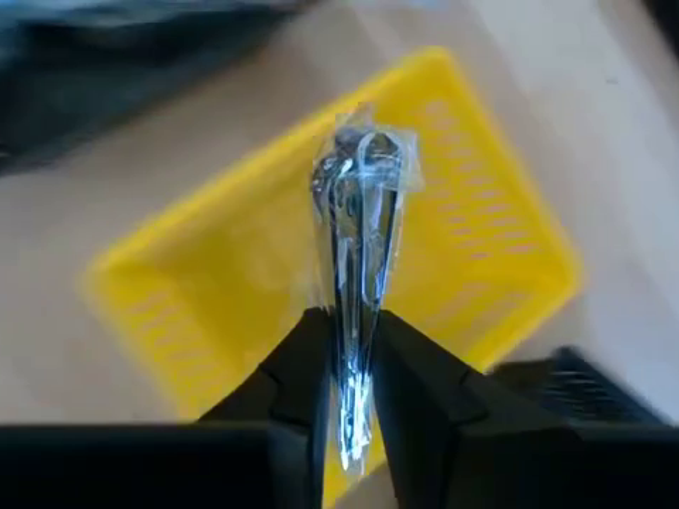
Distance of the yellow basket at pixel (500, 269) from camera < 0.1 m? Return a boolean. False
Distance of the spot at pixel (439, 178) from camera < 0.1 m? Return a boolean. False
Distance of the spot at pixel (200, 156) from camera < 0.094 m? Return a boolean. False
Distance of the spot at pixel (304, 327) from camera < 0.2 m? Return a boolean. True
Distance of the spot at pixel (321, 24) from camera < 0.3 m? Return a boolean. True
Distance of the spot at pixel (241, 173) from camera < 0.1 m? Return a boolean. False
